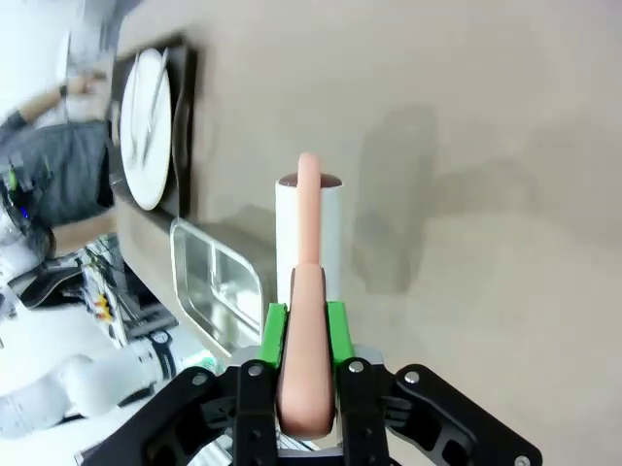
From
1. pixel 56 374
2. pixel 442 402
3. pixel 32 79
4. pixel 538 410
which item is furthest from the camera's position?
pixel 32 79

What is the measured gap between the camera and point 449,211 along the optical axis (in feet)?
0.731

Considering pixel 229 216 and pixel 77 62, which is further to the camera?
pixel 77 62

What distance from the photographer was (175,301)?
602mm

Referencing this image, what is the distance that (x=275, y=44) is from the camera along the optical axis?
305 mm

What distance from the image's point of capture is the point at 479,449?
0.073m

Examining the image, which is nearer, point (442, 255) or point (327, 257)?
point (327, 257)

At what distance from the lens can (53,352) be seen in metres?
2.066

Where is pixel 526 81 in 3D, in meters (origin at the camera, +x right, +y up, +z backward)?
(0.127, 0.095, -0.168)

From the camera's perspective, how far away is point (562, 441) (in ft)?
0.578

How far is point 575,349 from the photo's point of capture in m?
0.170

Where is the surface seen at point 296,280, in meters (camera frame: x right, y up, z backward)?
(-0.007, -0.019, -0.160)

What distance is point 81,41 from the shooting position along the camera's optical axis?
2.960 metres

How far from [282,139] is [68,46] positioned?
168.83 inches

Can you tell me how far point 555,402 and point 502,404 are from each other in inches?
1.62

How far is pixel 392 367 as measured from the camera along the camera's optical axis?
0.920ft

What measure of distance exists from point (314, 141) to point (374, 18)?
4.57 inches

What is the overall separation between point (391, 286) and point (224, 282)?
25.3 centimetres

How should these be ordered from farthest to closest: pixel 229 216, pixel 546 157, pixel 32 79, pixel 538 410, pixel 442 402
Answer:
pixel 32 79
pixel 229 216
pixel 538 410
pixel 546 157
pixel 442 402

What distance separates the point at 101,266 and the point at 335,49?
80.26 inches

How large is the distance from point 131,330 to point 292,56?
204.6 centimetres

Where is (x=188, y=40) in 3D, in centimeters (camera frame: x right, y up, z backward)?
(-17.5, 28.0, -41.9)
